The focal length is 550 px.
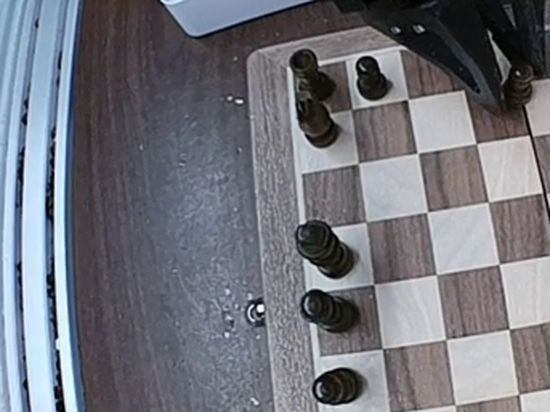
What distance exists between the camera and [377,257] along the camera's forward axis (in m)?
0.253

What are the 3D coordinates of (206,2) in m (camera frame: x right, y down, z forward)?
(-0.045, -0.125, 0.321)

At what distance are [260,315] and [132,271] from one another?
87mm

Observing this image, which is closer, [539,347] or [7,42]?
[539,347]

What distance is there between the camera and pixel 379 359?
0.787 feet

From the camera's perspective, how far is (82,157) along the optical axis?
354 millimetres

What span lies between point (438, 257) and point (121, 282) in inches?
7.32

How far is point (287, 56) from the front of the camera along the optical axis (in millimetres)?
300

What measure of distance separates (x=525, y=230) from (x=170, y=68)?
0.244 m

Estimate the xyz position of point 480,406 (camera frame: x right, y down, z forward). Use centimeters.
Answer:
(9.0, 9.0, 22.0)

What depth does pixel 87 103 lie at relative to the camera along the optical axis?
1.205 ft

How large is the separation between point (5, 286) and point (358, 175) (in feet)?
0.824

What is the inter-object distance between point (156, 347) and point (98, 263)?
6.6cm

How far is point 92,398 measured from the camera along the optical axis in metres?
0.304

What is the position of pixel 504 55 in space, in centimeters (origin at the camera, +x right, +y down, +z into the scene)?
(11.9, -8.0, 26.1)

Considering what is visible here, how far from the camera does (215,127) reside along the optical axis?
32.9 cm

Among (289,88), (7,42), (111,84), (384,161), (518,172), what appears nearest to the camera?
(518,172)

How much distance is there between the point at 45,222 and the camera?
1.148 ft

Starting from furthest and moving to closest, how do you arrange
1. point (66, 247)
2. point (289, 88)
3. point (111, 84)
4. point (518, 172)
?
point (111, 84) → point (66, 247) → point (289, 88) → point (518, 172)

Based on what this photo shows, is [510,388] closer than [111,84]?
Yes

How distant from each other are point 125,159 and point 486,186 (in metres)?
0.220

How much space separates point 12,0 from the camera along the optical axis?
0.431 m
